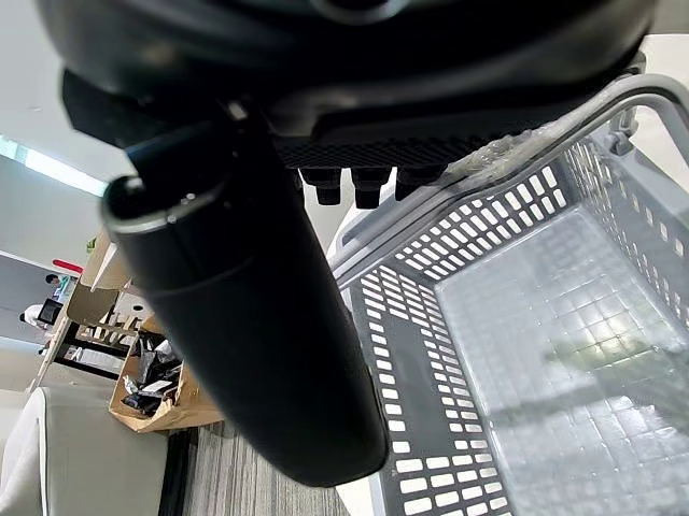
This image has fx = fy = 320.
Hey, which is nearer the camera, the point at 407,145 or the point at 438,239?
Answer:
The point at 407,145.
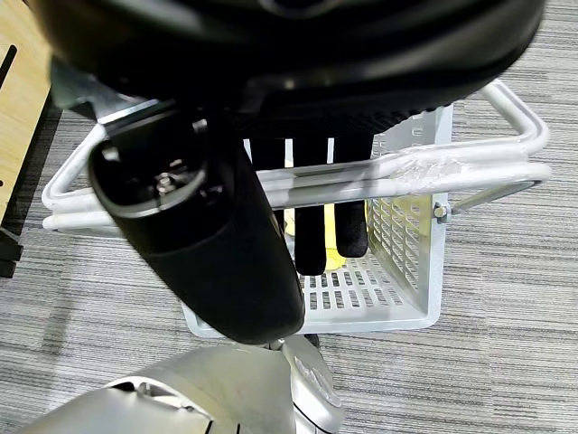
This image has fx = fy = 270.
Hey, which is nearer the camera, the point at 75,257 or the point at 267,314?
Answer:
The point at 267,314.
